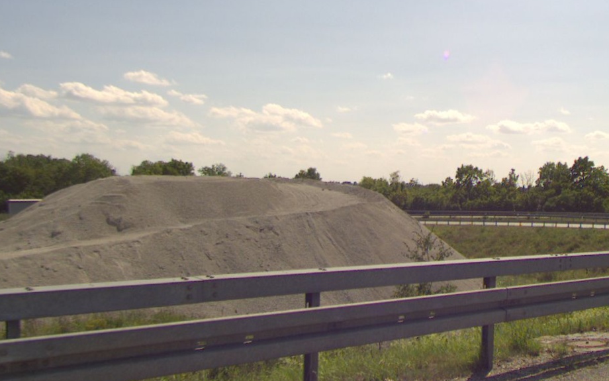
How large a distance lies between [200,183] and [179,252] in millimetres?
14012

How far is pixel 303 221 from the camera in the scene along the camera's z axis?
46.1 m

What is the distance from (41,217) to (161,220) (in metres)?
7.59

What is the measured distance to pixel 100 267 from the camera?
37.0 meters

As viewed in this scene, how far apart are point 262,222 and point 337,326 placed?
9829mm

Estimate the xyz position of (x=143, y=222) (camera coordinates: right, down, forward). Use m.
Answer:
(-10.75, 2.12, 46.81)

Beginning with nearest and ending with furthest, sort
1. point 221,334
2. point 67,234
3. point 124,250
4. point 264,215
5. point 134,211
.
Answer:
point 221,334 < point 124,250 < point 67,234 < point 134,211 < point 264,215

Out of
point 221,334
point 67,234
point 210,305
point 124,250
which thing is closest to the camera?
point 221,334

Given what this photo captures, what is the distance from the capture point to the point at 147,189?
5046 centimetres

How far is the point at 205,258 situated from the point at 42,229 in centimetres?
1218

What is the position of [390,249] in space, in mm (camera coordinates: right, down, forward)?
(6166, 4029, 46251)

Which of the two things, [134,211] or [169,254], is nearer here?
[169,254]

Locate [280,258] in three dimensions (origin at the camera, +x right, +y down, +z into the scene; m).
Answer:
(-1.44, 4.13, 41.90)

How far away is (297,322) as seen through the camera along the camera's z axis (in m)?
37.0

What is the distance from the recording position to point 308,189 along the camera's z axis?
206 feet

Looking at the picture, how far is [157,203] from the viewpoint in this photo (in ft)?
162

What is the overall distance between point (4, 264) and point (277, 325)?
13751 millimetres

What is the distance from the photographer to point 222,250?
41.0 m

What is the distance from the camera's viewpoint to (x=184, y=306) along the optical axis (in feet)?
117

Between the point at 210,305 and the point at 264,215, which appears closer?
the point at 210,305

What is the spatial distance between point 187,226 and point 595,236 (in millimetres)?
46400

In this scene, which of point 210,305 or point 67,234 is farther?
point 67,234

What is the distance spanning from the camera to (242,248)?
4163cm
